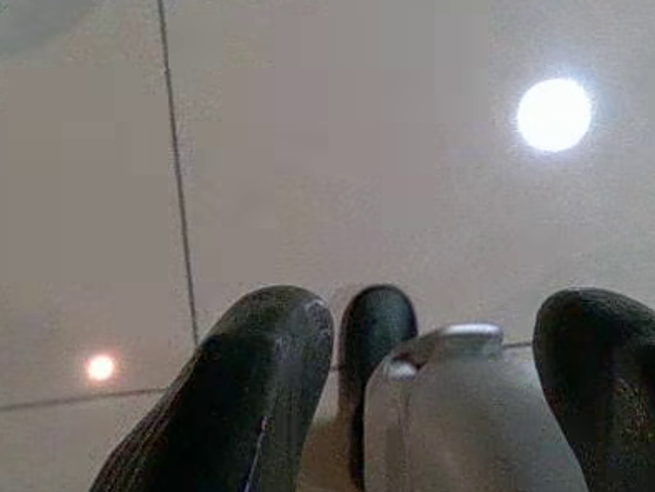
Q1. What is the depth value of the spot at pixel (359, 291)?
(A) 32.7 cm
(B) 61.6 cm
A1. (B) 61.6 cm

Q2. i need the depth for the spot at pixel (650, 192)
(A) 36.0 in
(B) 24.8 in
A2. (B) 24.8 in

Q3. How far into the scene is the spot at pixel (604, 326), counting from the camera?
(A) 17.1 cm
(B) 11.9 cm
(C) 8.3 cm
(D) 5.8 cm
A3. (C) 8.3 cm

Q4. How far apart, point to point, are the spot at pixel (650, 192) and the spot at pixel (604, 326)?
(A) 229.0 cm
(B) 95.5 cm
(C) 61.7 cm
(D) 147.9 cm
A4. (C) 61.7 cm

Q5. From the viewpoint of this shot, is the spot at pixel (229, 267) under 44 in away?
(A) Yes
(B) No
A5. (A) Yes

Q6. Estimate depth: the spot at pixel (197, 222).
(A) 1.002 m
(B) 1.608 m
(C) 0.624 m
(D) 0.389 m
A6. (C) 0.624 m

